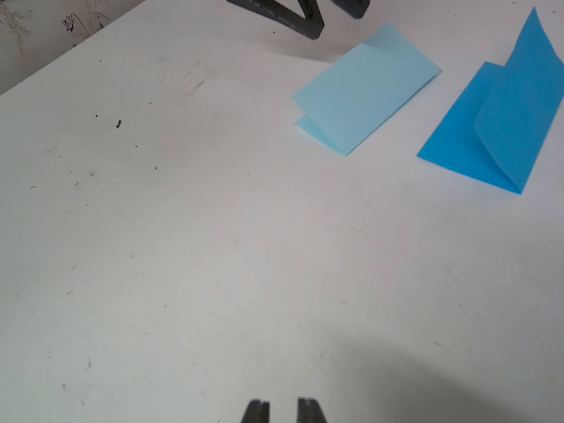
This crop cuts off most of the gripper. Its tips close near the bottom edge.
**Question:** Which horizontal and vertical shift centers the end effector on the paper seen at (x=370, y=82)?
A) right by 7.2 cm / up by 7.3 cm
B) right by 7.2 cm / down by 7.3 cm
C) left by 7.2 cm / up by 7.3 cm
D) left by 7.2 cm / down by 7.3 cm
**Answer:** A

**Question:** How far to go forward till I'm level with the paper seen at (x=370, y=82)?
A) 21.4 cm
B) 14.8 cm
**Answer:** A

